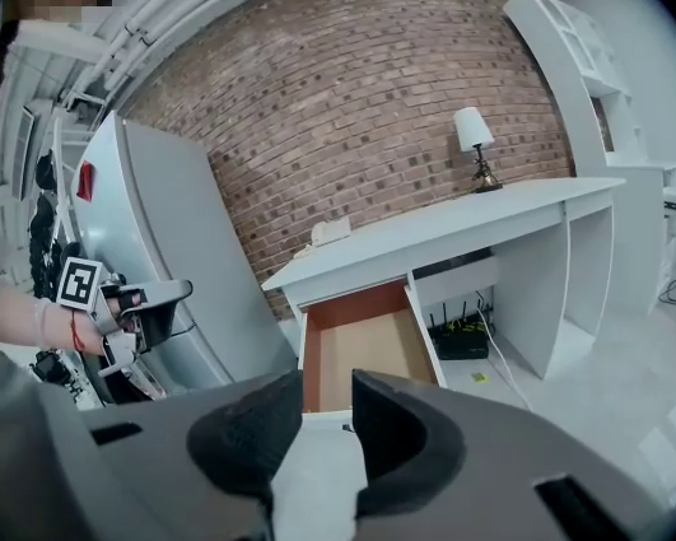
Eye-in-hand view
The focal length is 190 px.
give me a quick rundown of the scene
A white desk with an open, empty drawer stands against a brick wall, with a lamp and a pale phone-like object on top. A tall light-colored fridge-like cabinet is on the left, where someone's arm reaches in with a handheld device. Under the desk there's a black box with antennas and a white cable.
Estimate the camera's range to pixel 273,334. (Unit: mm) Number only.
1007
At what distance from the camera does pixel 382,358 appear in mm? Number only.
458
For the open drawer at 368,339 and the lamp at 472,133, whose distance to the camera is larger?
lamp
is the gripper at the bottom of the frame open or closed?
It's open, with a gap between the two black fingers.
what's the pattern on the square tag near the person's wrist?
black and white fiducial-style marker
What's the length of the vector from the open drawer at 368,339 to the lamp at 472,133 in mm? Number only.
931
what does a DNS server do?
translates domain names to IP addresses
